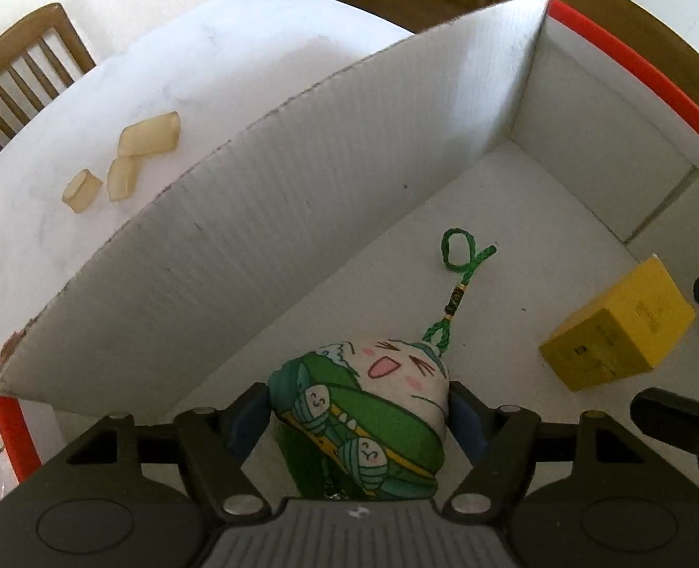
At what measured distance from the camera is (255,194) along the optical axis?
0.130m

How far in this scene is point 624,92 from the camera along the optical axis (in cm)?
13.1

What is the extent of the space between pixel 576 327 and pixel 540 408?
5.6 centimetres

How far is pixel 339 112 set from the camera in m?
0.129

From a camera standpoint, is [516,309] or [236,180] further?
[516,309]

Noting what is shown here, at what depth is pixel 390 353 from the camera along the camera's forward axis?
13.5 cm

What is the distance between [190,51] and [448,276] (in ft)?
1.049

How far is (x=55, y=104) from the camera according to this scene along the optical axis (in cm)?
31.6

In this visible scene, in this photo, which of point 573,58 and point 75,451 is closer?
point 75,451

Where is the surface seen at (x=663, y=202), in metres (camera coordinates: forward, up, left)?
(0.149, 0.044, -0.161)

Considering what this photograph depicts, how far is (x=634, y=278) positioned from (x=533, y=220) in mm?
102

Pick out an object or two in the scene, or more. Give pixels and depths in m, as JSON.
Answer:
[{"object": "box floor", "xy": [536, 288], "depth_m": 0.192}, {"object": "white table", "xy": [102, 81], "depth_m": 0.314}]

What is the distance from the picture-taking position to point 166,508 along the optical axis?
0.176ft

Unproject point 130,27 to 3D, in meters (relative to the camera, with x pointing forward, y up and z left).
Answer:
(0.797, 0.734, 0.624)

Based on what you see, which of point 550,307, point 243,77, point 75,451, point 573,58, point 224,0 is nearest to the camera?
point 75,451

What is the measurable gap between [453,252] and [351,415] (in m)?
0.115

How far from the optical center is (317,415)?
12.7 cm

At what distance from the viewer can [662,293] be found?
10.7 centimetres
